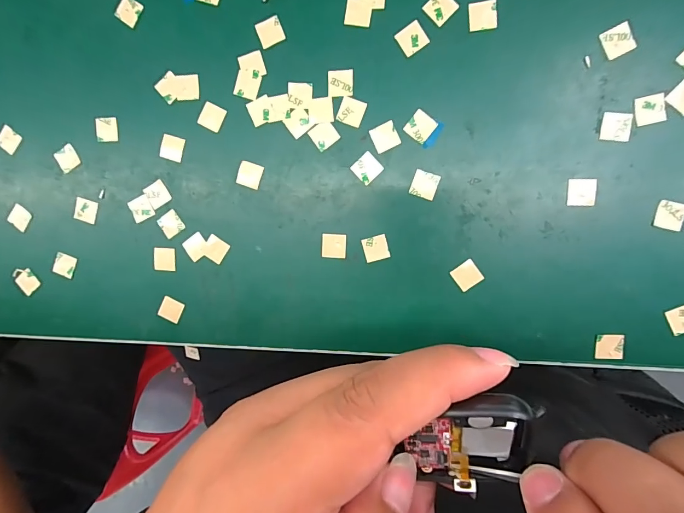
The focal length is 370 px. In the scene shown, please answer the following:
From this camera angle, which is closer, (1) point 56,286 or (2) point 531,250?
(2) point 531,250

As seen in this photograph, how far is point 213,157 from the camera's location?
0.800ft

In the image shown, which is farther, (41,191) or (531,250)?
(41,191)

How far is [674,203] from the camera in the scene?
213 mm

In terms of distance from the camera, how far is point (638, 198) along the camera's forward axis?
21.5 centimetres

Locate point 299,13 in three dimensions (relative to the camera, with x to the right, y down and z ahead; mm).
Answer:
(-26, -148, 227)

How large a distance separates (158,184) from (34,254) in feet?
0.368

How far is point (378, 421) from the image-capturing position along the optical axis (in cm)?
9.4

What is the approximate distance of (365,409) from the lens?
9.5 cm

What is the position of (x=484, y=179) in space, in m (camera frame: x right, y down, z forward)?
(0.086, -0.047, 0.225)

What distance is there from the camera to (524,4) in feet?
0.689

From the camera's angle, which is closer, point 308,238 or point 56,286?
point 308,238

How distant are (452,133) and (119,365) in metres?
0.586

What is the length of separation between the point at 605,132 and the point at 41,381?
2.212ft

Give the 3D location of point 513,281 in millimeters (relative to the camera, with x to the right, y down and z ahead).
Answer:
(106, 15, 230)

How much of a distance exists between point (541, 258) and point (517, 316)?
1.51 inches

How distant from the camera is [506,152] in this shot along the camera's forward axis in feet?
0.731

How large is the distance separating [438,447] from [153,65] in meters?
0.271

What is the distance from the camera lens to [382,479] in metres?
0.115

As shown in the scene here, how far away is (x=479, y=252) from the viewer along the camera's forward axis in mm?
230

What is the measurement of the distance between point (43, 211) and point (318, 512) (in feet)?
0.945
